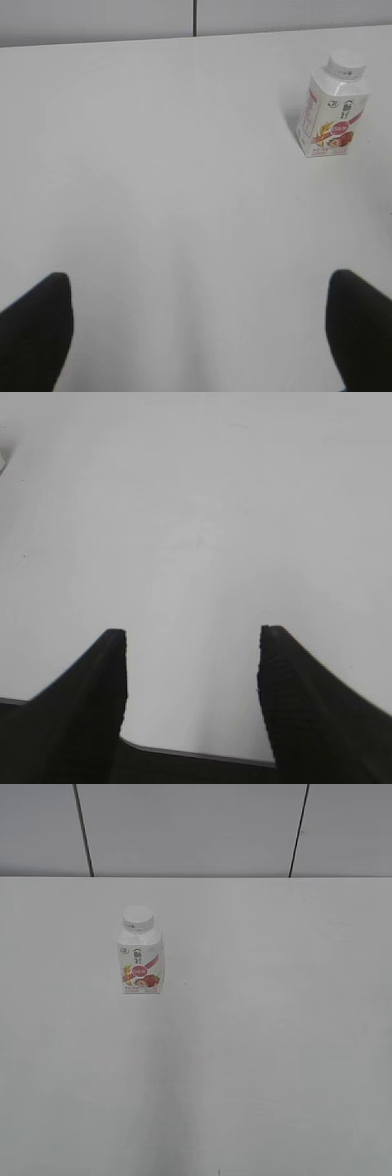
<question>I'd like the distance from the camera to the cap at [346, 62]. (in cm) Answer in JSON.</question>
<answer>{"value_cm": 40.3}</answer>
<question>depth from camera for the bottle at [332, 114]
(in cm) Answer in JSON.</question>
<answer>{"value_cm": 42.9}</answer>
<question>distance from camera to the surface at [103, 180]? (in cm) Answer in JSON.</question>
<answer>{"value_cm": 47.0}</answer>
